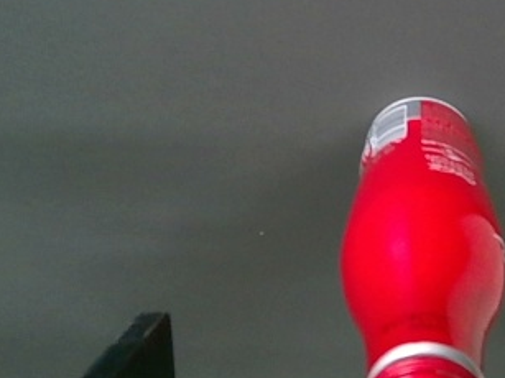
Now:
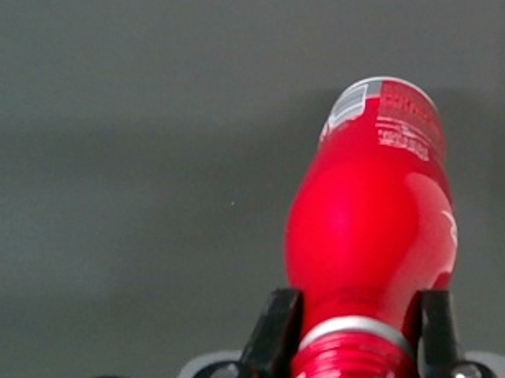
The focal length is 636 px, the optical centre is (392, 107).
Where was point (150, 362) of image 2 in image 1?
out of view
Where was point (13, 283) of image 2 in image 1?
[1, 314]
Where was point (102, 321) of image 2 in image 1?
hidden
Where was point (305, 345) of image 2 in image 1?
moved
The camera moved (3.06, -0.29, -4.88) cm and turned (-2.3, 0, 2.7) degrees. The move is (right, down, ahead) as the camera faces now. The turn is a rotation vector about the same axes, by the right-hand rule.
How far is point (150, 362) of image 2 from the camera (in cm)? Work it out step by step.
In image 1: out of view, so can't triangulate
Depth by eye ≈ 39.5 cm
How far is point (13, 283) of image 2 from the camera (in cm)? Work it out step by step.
In image 1: (1, 314)
Lens distortion: small
Without the rotation = (1, 314) rotated by (2.3, 0, -2.7) degrees = (15, 304)
Shift in y = 304 - 283 = 21 px
Pixels from centre = 304 - 107 = 197 px
Depth = (focal length * move down - pixels from centre * move ahead) / shift = (636 * (-0.29) - 197 * (-4.88)) / 21 = (-184.44 - (-961.36)) / 21 = 776.92 / 21 = 37.0 cm
